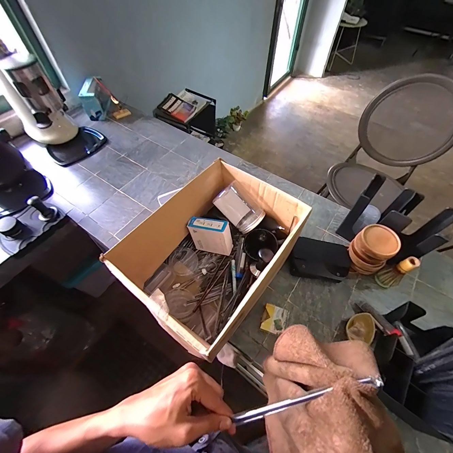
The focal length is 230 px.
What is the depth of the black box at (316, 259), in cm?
72.8
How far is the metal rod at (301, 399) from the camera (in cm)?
27.1
